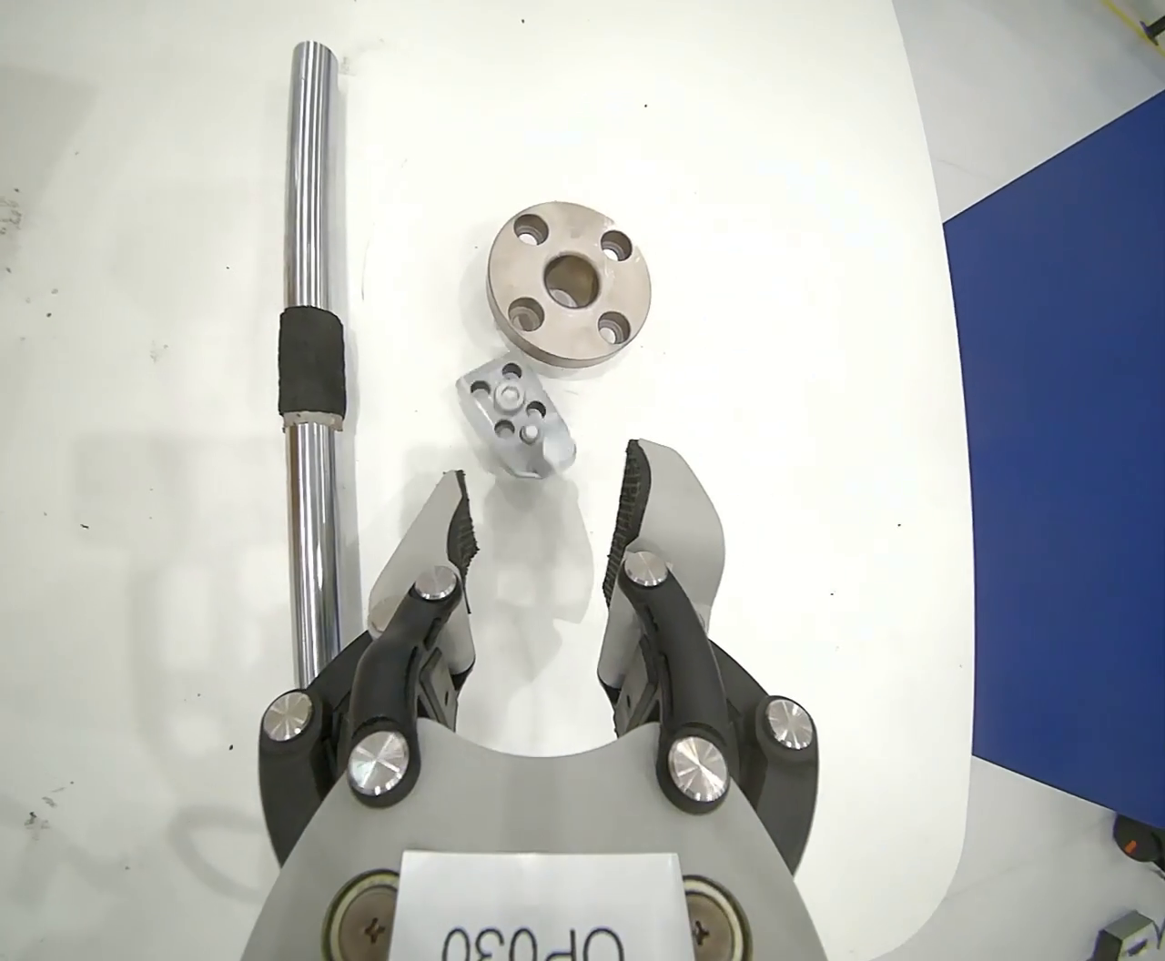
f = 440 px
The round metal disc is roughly 5.7 cm across.
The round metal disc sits 15.2 cm from the camera.
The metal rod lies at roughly 13.3 cm from the camera.
